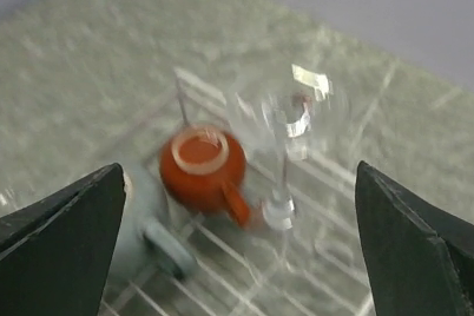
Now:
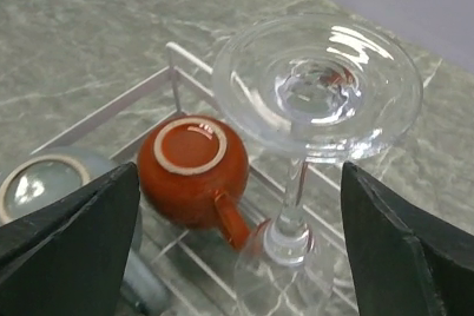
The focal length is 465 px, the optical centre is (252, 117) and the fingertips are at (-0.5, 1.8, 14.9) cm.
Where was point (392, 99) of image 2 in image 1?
[340, 113]
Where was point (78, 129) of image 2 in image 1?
[106, 143]
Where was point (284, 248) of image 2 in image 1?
[278, 219]
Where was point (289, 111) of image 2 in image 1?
[272, 123]
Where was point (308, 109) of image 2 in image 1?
[285, 120]
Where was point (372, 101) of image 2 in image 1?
[328, 115]
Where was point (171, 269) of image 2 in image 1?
[191, 246]
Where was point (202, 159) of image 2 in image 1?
[211, 161]
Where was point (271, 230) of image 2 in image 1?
[268, 207]
